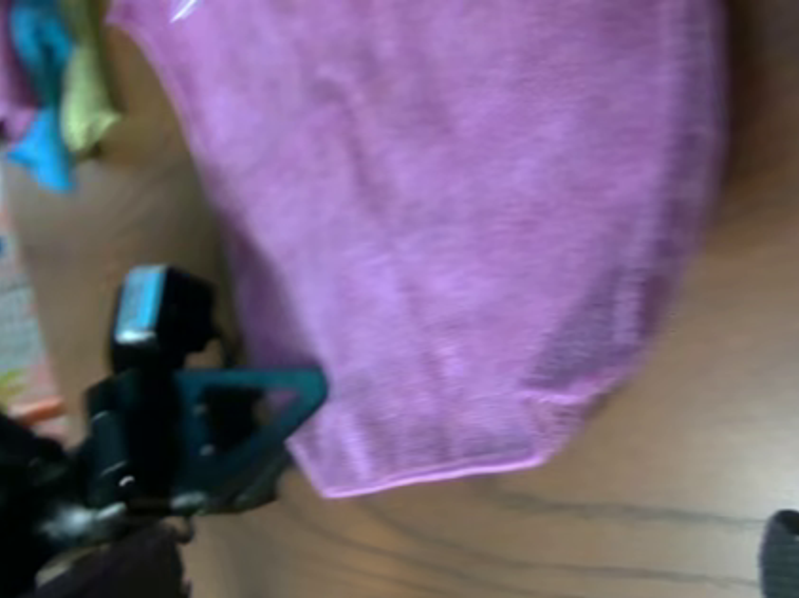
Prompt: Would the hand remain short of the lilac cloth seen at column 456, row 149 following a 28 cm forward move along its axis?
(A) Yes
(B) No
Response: B

